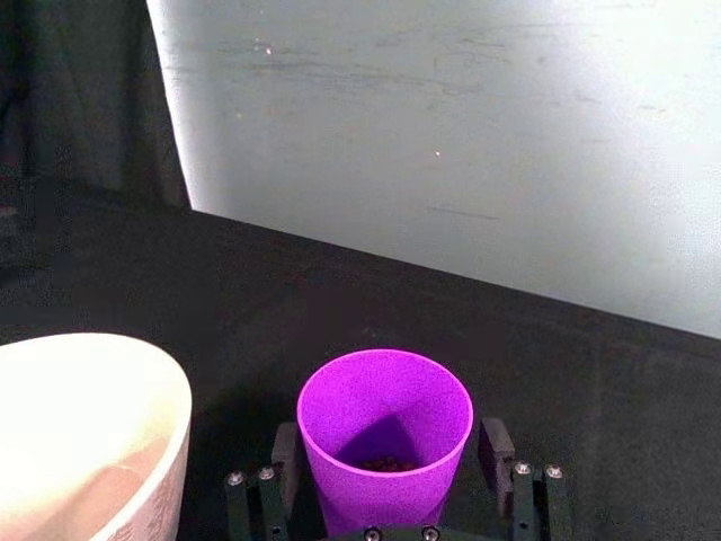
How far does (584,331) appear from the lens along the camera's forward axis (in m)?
0.341

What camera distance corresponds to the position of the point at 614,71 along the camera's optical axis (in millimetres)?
535

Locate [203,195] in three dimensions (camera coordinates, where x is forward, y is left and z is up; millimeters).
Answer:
(989, 348, 169)

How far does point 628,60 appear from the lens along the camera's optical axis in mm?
524

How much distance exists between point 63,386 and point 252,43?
2.362ft

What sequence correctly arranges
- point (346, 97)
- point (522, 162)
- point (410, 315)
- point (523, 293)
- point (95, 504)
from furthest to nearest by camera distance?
point (346, 97)
point (522, 162)
point (523, 293)
point (410, 315)
point (95, 504)

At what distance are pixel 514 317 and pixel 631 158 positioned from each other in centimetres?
35.4

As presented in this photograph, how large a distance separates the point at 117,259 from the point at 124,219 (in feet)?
0.380

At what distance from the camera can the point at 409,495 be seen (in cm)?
12.8

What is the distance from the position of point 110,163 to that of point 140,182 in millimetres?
61

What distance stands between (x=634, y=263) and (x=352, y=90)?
495mm

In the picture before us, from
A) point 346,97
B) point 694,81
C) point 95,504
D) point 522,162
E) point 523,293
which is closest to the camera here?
point 95,504

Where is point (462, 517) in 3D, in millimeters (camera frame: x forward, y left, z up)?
(212, -50, -119)

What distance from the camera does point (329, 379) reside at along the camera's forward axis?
0.517ft

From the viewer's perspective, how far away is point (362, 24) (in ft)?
2.166

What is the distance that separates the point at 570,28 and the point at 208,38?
0.613m

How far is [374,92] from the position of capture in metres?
0.696

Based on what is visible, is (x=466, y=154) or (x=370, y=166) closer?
(x=466, y=154)

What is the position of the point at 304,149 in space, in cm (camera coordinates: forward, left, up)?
(80.3, 9.9, 22.1)

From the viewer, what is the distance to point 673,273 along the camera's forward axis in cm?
59.8

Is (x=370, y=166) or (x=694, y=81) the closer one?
(x=694, y=81)

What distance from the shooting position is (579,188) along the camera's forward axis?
609mm
